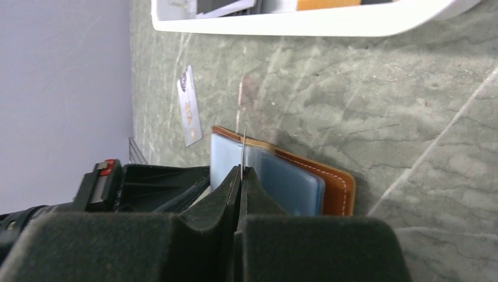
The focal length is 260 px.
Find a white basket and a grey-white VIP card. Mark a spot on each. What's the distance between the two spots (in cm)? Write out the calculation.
White basket: pixel (381, 20), depth ≈ 6.6 cm
Grey-white VIP card: pixel (191, 120), depth ≈ 30.0 cm
Offset in the image plane ≈ 10.7 cm
Depth offset = 30.0 - 6.6 = 23.4 cm
Total distance = sqrt(offset in the image plane^2 + depth offset^2) = sqrt(10.7^2 + 23.4^2) = 25.7 cm
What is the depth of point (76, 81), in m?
0.583
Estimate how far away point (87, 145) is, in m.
0.641
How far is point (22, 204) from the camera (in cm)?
60.2
